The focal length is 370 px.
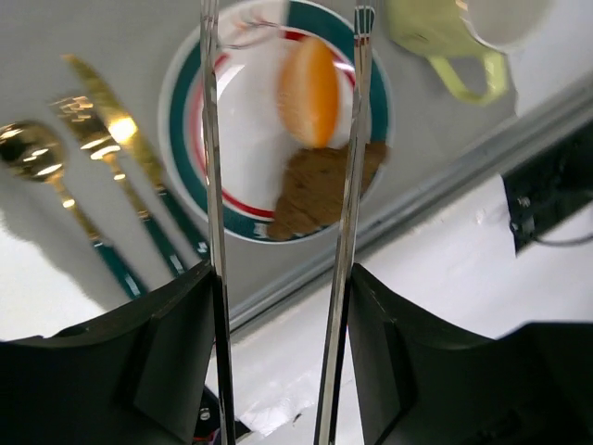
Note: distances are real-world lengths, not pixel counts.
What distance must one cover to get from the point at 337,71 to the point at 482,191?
228 mm

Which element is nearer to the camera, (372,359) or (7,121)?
(372,359)

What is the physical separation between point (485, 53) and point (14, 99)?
33.3cm

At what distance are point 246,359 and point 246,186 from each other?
0.20 metres

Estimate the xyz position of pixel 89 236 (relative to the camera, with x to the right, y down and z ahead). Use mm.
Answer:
(-173, 9, 302)

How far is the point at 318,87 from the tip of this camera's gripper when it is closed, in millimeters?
178

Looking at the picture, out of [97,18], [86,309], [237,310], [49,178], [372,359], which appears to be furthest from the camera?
[237,310]

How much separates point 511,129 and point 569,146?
90 mm

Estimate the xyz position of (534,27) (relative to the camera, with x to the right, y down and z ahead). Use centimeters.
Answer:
(16.3, -13.6, 24.7)

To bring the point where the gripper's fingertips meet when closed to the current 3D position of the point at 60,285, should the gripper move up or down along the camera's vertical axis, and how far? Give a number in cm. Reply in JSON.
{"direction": "down", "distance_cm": 3.4}

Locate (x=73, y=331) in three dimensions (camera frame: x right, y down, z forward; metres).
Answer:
(-0.047, 0.022, 0.077)

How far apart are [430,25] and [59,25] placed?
0.863ft

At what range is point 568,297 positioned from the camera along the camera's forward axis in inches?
21.52

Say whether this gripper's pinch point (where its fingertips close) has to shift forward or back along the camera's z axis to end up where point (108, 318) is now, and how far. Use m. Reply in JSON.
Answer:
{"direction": "back", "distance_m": 0.063}

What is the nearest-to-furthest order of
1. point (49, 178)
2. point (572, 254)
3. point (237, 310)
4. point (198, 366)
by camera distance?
point (198, 366) < point (49, 178) < point (237, 310) < point (572, 254)

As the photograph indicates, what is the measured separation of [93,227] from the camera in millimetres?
301

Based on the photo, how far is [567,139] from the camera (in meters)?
0.43

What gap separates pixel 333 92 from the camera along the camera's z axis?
0.940ft

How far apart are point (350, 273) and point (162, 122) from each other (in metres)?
0.21

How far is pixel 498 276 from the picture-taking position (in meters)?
0.48

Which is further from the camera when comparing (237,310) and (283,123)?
(237,310)

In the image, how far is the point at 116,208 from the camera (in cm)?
30.3

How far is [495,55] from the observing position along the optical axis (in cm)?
25.4

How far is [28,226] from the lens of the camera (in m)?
0.29

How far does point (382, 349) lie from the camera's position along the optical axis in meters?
0.08

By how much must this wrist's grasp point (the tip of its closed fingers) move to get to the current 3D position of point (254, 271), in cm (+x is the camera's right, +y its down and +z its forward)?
(-3.6, 2.8, 21.2)

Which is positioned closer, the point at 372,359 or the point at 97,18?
the point at 372,359
